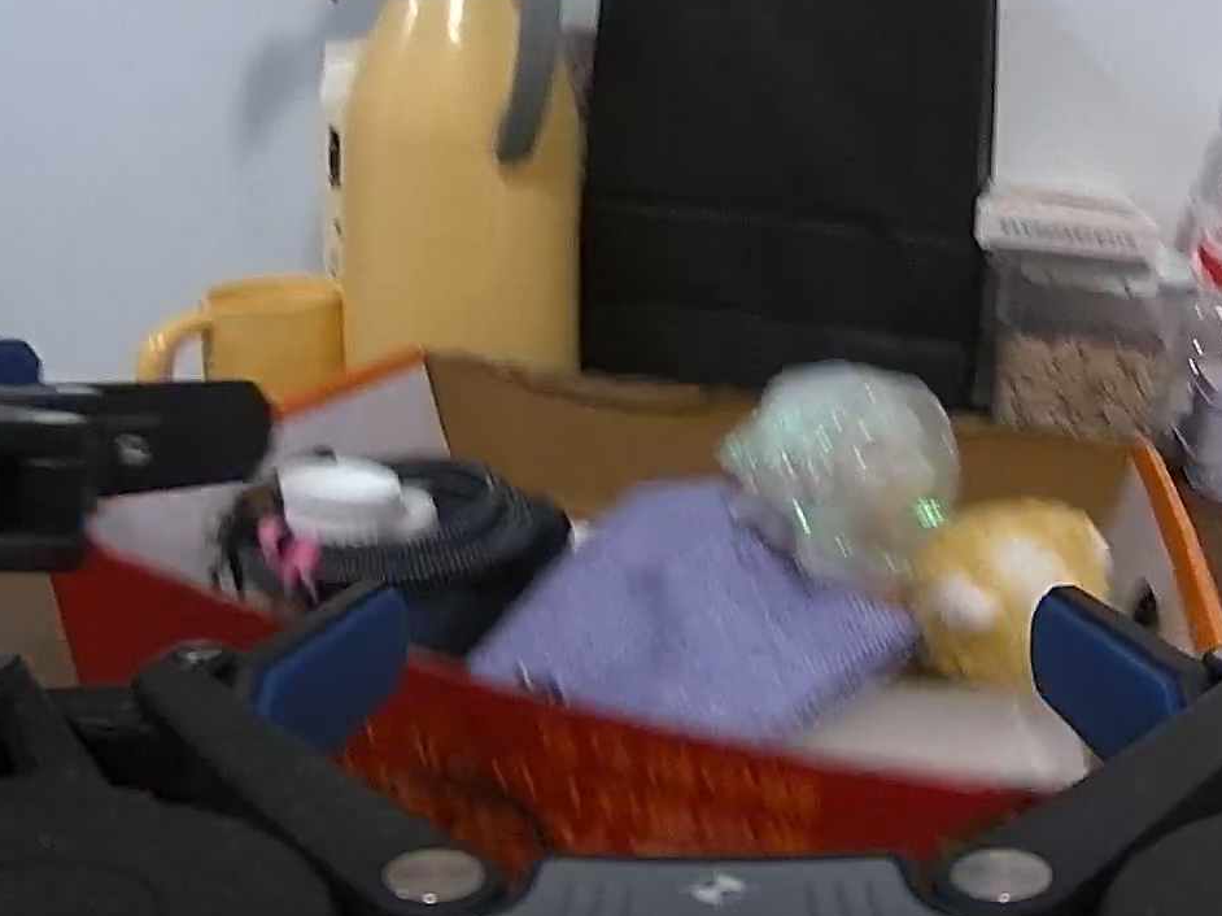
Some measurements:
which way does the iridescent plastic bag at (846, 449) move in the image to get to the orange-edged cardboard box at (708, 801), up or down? down
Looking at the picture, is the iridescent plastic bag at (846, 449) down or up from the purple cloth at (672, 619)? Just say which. up
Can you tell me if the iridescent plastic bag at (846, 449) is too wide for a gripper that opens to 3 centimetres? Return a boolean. true
